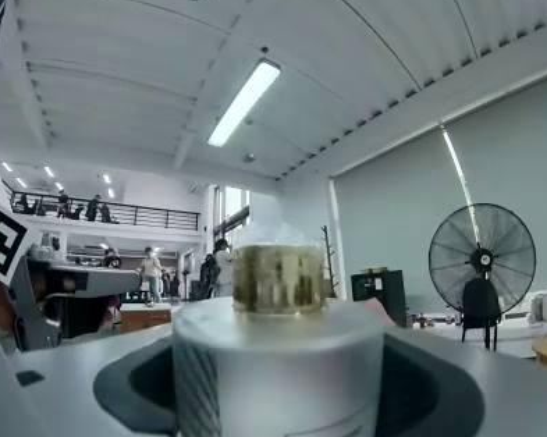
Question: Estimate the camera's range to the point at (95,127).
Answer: 2.16 m

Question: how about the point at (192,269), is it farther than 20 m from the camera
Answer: No

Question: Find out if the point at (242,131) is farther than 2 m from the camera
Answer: Yes

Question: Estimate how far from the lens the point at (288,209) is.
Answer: 3.97 m

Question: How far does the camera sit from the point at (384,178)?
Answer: 2.60 m

